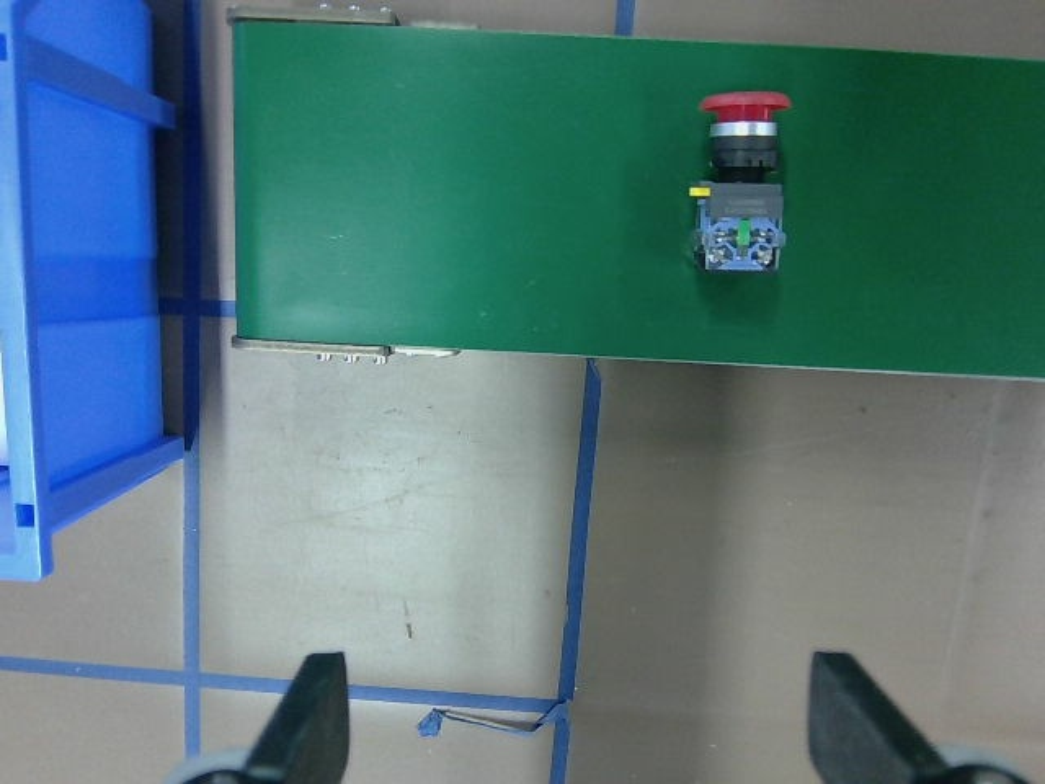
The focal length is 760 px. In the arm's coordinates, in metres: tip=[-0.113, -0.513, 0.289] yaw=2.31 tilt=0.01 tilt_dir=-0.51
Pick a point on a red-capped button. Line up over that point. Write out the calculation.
Red-capped button: pixel (735, 106)
Where the gripper would land: (557, 432)
Error right in the image ≈ 0.082 m
Error up in the image ≈ 0.164 m
Image right, in the arm's axes = (cos(yaw), sin(yaw)) = (cos(2.31), sin(2.31)) = (-0.674, 0.739)
Image up, in the arm's axes = (-sin(yaw), cos(yaw)) = (-0.739, -0.674)
Move = error right * image right + error up * image up = 0.082 * (-0.674, 0.739) + 0.164 * (-0.739, -0.674) = (-0.176, -0.050) m
Target = tip + move = (-0.113, -0.513) + (-0.176, -0.050) = (-0.289, -0.563) m
Length of the move = sqrt((-0.176)^2 + (-0.050)^2) = 0.183 m
Lined up before the move (within 0.02 m)? 0.183 >= 0.02, so no
